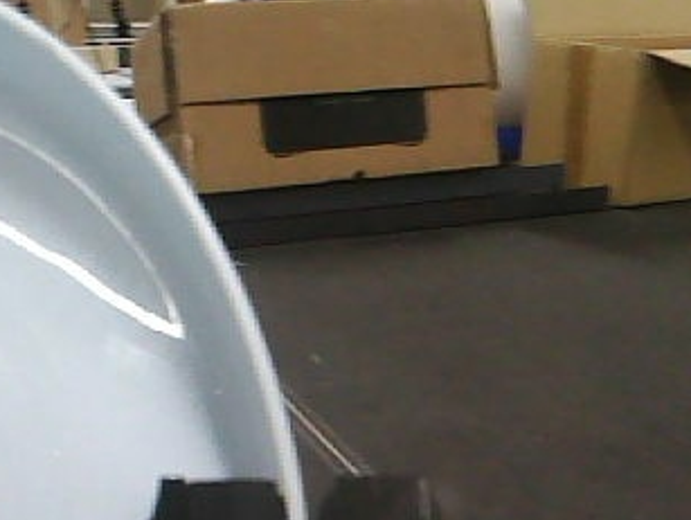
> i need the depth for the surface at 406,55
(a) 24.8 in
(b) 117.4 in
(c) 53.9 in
(c) 53.9 in
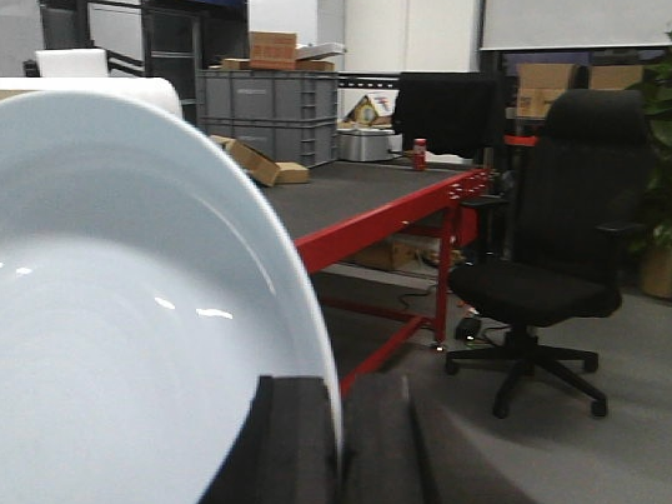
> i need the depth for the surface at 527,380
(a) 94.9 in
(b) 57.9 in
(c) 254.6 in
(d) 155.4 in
(a) 94.9 in
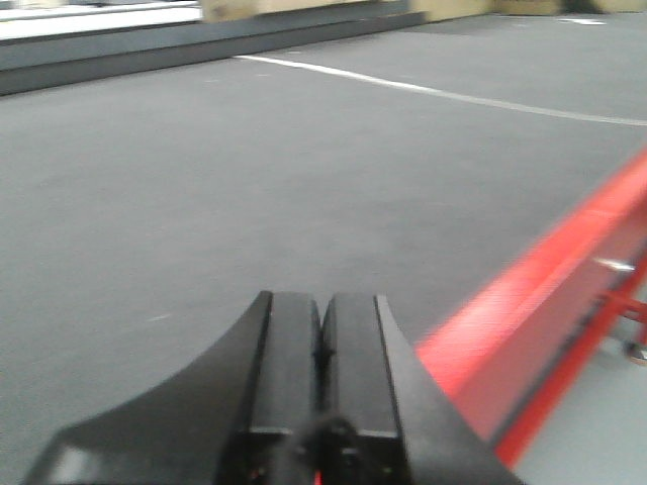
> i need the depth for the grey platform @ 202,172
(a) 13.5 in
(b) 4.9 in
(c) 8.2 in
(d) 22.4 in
(d) 22.4 in
